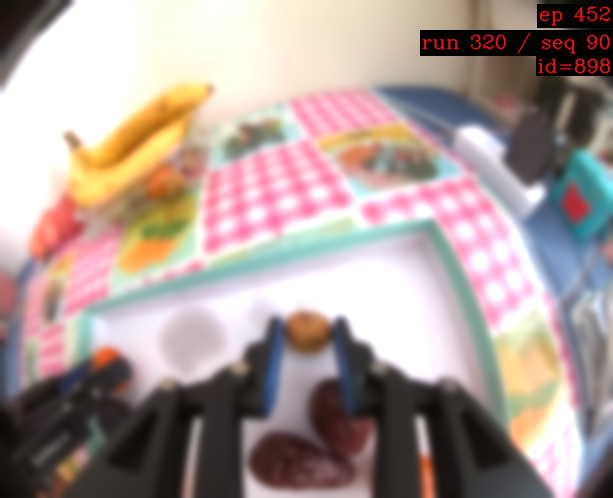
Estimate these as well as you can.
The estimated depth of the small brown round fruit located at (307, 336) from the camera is 11.2 cm.
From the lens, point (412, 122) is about 22.9 cm away.
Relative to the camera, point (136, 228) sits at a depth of 20.4 cm.
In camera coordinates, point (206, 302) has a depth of 14.9 cm.
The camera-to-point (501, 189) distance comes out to 15.6 cm.
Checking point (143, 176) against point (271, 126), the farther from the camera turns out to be point (271, 126).
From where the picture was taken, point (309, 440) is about 10.2 cm away.
